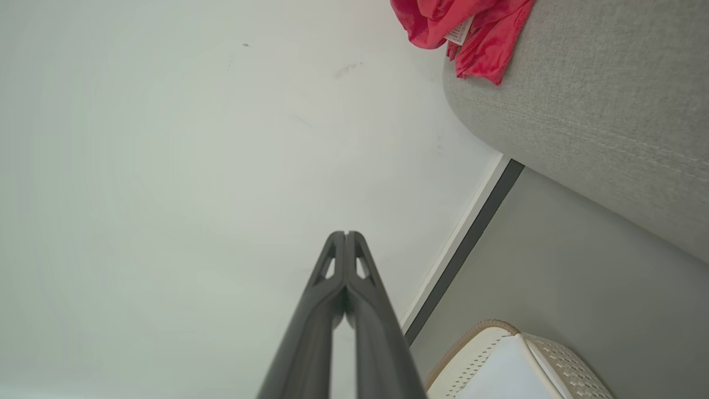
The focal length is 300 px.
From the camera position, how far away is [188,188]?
56.3 cm

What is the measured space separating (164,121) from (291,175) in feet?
0.772

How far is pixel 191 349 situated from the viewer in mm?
735

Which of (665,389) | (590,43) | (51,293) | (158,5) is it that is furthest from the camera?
(51,293)

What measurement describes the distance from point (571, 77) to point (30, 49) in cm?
70.8

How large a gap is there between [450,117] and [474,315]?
0.445m

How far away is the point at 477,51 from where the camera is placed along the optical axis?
0.297m

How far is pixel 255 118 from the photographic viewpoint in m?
0.531

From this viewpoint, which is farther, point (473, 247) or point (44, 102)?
point (473, 247)

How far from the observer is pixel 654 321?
1.202 feet

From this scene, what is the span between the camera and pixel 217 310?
694mm

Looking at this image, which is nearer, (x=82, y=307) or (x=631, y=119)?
(x=631, y=119)

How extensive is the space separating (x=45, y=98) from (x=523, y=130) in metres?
0.697

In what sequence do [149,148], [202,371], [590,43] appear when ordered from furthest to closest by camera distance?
1. [202,371]
2. [149,148]
3. [590,43]

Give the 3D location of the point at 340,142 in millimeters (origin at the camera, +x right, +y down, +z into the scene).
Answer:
(-27, -109, 573)

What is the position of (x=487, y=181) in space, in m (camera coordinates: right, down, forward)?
(0.291, -0.040, 0.649)

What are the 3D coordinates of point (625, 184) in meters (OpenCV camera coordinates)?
(0.176, -0.010, 0.187)

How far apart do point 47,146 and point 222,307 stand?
18.30 inches

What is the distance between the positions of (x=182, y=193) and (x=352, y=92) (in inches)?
14.86

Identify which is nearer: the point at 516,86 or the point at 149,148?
the point at 516,86

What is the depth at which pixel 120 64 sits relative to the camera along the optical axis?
1.525 ft

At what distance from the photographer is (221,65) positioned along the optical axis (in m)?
0.490

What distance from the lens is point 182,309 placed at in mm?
678
